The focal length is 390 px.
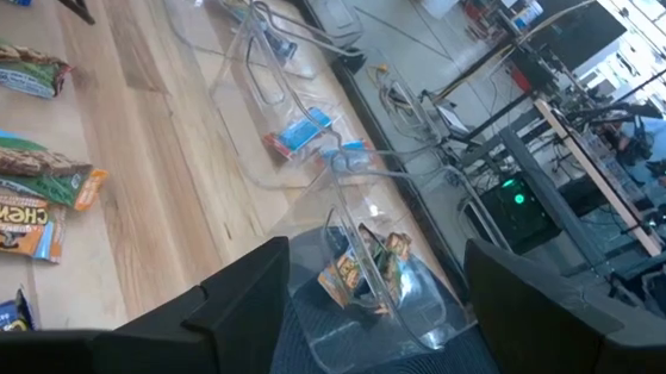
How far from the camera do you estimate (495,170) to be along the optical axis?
10.398 ft

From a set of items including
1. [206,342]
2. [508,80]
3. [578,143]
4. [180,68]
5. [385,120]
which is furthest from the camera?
[508,80]

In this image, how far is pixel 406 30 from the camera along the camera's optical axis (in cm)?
423.5

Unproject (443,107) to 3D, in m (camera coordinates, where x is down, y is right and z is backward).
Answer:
(-0.752, 1.053, -3.646)

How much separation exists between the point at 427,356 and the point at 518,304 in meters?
0.374

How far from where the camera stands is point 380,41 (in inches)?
158.27

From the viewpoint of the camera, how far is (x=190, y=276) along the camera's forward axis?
294 mm

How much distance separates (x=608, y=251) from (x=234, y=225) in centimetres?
313.2

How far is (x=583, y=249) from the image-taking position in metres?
2.679

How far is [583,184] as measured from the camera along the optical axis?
2.997m

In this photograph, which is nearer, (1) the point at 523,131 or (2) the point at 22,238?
(2) the point at 22,238

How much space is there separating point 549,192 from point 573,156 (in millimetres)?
313

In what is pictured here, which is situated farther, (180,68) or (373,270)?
(180,68)

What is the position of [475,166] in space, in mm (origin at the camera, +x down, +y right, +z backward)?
(-180, 1240, -3321)

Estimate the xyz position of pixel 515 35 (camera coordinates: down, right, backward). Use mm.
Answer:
(-1189, 1427, -2975)

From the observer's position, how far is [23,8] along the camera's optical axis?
334 millimetres

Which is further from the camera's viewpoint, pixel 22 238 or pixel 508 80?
pixel 508 80

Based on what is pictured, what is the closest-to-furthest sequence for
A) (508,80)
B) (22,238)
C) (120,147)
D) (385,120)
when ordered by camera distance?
(22,238) → (120,147) → (385,120) → (508,80)

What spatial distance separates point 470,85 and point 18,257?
3.850 meters

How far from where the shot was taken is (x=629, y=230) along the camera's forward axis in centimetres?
242.9

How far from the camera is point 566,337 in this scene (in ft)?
0.209

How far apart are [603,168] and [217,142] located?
2.924 meters

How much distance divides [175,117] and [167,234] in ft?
0.425
